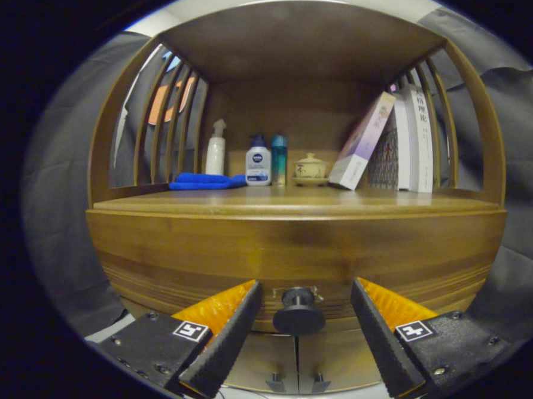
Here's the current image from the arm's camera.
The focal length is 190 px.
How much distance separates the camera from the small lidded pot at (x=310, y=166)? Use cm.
39.3 centimetres
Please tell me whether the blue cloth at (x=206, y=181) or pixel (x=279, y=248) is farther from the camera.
the blue cloth at (x=206, y=181)
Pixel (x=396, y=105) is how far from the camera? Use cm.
27.8 centimetres
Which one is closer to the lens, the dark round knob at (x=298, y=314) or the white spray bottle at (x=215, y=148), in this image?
the dark round knob
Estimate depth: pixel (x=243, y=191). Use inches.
12.1 inches
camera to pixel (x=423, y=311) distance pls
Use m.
0.060 metres
